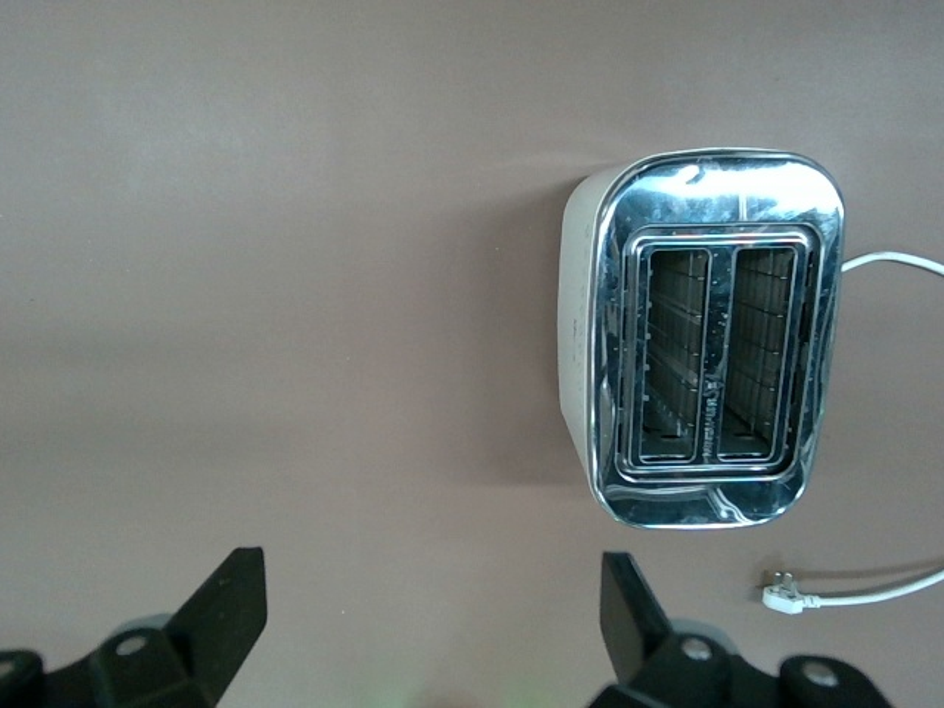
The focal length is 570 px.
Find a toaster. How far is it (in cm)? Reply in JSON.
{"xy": [714, 339], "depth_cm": 35.6}
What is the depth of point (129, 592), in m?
0.615
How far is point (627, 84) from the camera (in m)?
0.484
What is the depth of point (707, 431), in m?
0.374
